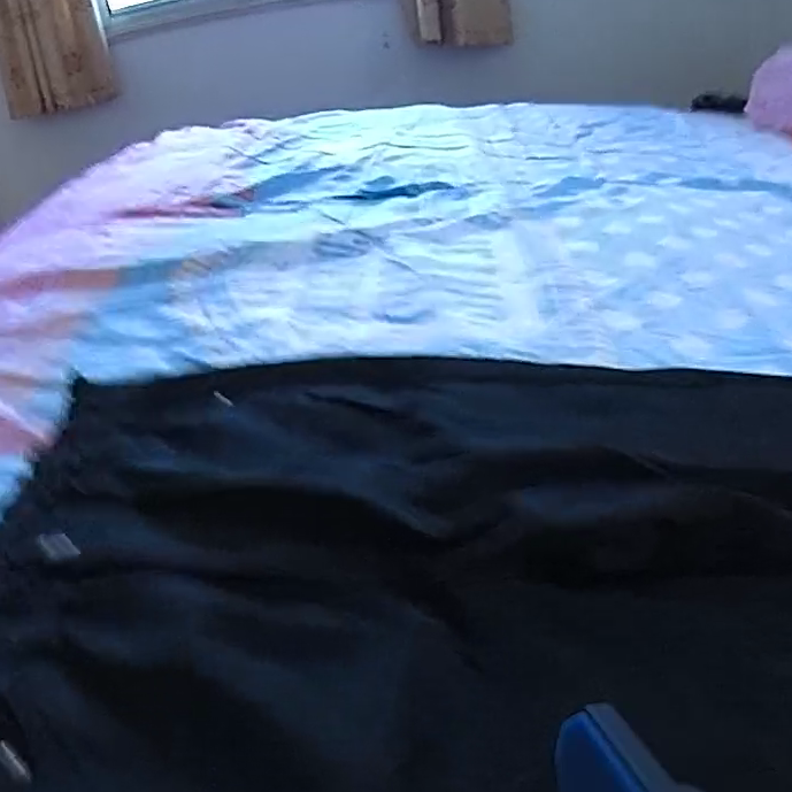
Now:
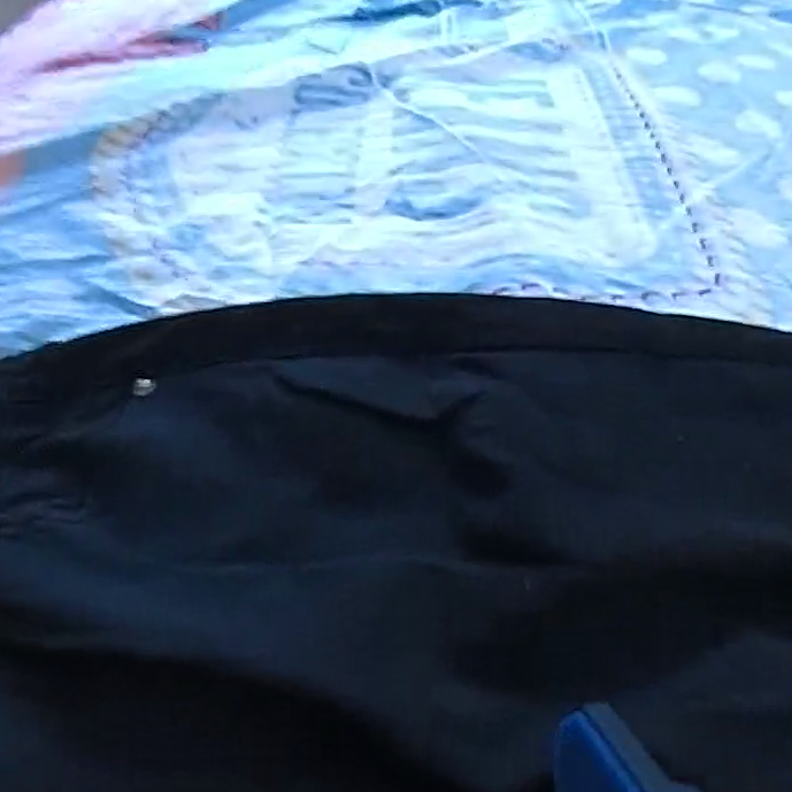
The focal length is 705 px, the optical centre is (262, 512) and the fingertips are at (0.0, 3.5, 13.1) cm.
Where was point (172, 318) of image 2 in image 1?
[241, 365]
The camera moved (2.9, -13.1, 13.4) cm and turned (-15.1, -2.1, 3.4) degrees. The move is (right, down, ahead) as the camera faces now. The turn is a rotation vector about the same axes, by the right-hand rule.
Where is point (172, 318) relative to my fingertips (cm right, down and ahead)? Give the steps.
In image 1: (241, 365)
Lens distortion: small
Corrected for the turn = (241, 365) rotated by (15.1, 2.1, -3.4) degrees = (251, 156)
Disparity in y = 156 - 318 = -162 px
Pixels from centre = 156 - 512 = -356 px
Depth = (focal length * move down - pixels from centre * move ahead) / disparity = (705 * (-13.1) - (-356) * 13.4) / (-162) = (-9235.5 - (-4770.4)) / (-162) = -4465.1 / (-162) = 27.6 cm
Right of the camera ~ -3.6 cm
Down from the camera ~ -7.8 cm
From the fingertips = (right, down, depth) - fingertips = (-3.6, -7.8, 27.6) - (0.0, 3.5, 13.1) = (-3.6, -11.3, 14.5) cm
Between the fingers? no
